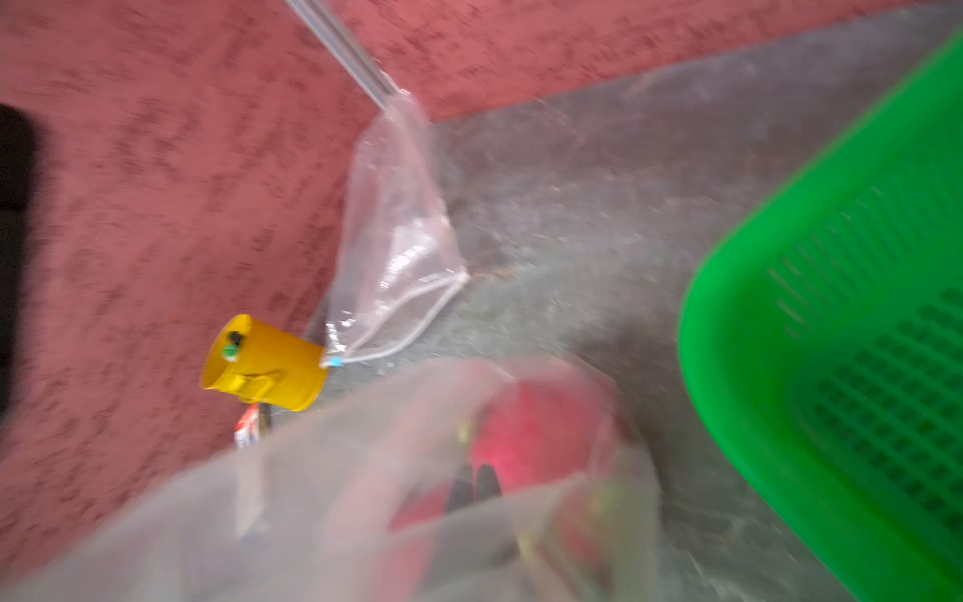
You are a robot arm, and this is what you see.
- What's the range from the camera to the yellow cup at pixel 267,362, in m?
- Roughly 0.418 meters from the viewpoint.
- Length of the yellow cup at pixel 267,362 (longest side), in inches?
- I make the yellow cup at pixel 267,362 about 5.9 inches.
